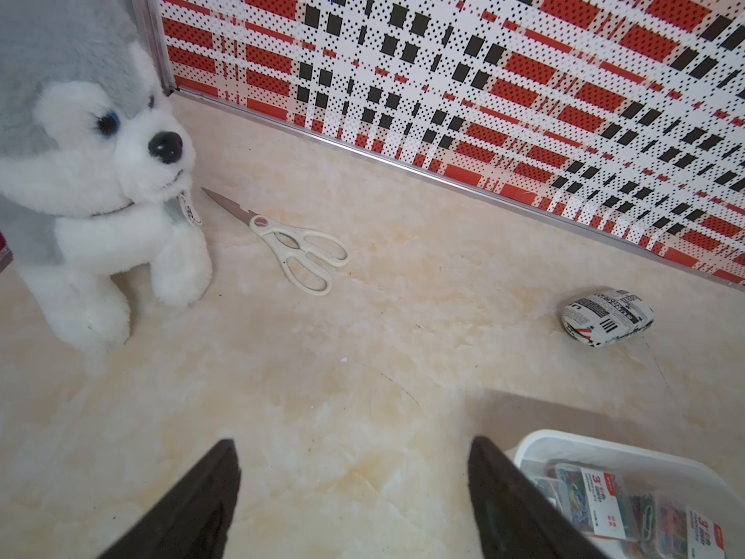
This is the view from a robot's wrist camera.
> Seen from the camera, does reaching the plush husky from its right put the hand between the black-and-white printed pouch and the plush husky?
yes
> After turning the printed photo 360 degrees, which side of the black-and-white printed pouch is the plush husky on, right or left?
left
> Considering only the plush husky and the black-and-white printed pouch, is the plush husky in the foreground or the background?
the foreground
